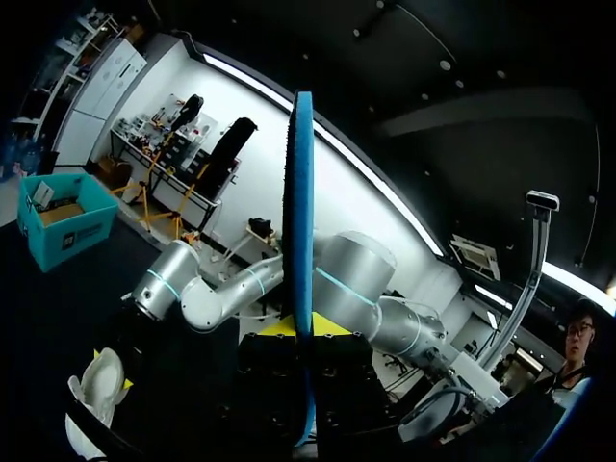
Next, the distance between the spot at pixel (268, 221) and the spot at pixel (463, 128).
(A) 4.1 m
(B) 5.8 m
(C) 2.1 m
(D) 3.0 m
D
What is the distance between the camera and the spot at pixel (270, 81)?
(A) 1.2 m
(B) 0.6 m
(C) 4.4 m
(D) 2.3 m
D
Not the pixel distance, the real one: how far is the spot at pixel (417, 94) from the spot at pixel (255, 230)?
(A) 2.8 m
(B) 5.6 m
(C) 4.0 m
A
